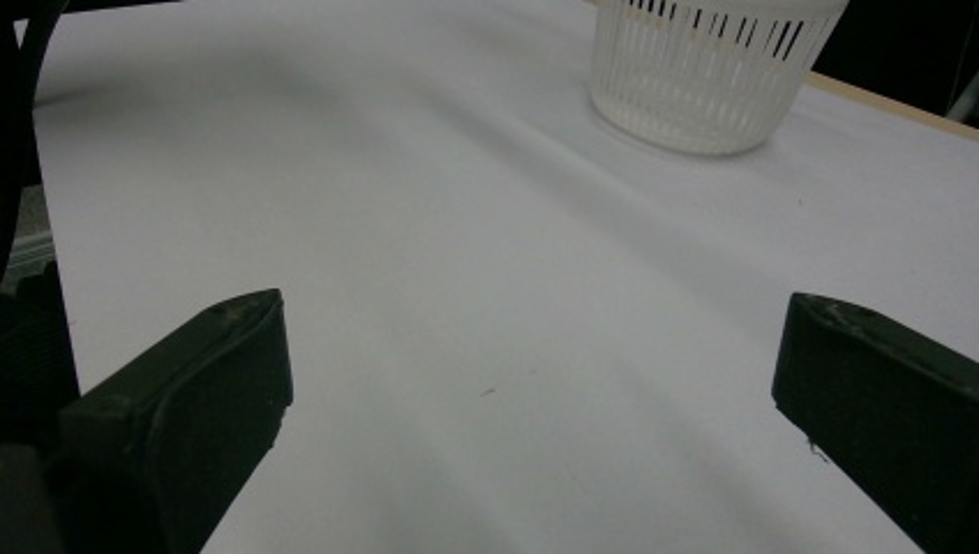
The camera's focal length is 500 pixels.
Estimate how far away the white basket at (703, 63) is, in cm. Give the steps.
Actual size ~ 12.2 cm
Edges: (592, 77), (802, 77)
Size in pixels = 802 - 592 = 210 px
Depth = focal length * actual size / size in pixels = 500 * 12.2 / 210 = 29.0 cm
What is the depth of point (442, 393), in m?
0.183
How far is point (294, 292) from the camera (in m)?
0.219
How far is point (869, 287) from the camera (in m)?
0.231
